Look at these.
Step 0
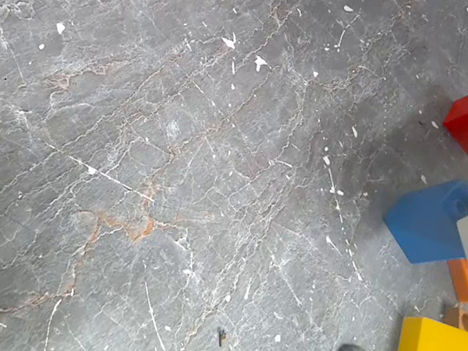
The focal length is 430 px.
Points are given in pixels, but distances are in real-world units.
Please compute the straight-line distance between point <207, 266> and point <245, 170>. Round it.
6 cm

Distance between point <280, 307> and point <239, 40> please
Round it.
15 cm

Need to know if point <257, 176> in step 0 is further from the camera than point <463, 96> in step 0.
no

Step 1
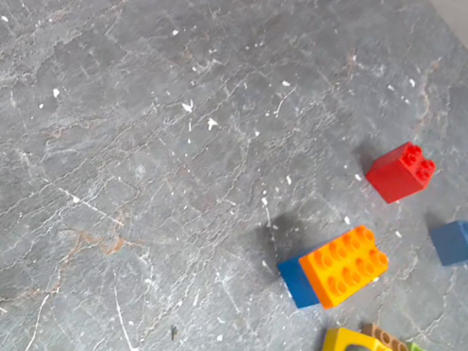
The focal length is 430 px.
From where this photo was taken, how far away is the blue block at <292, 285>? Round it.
34 cm

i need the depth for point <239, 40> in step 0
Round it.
28 cm

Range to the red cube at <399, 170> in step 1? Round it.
43 cm

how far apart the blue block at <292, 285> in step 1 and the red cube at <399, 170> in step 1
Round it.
15 cm

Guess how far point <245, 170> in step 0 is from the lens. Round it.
26 cm

